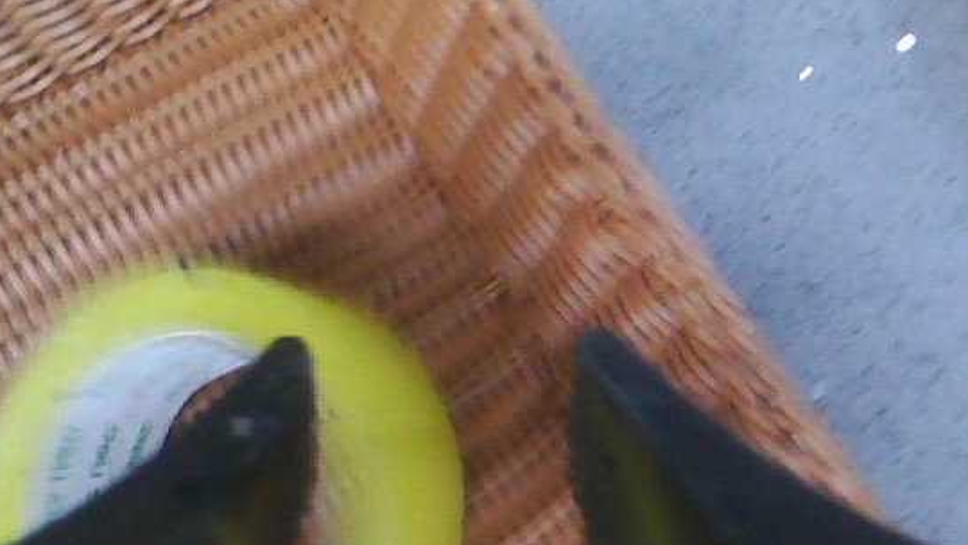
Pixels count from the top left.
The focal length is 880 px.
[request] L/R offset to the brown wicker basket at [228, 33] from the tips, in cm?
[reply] 7.0 cm to the left
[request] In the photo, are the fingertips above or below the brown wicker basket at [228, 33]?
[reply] below
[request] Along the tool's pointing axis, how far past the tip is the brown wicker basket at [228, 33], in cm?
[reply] 20.8 cm
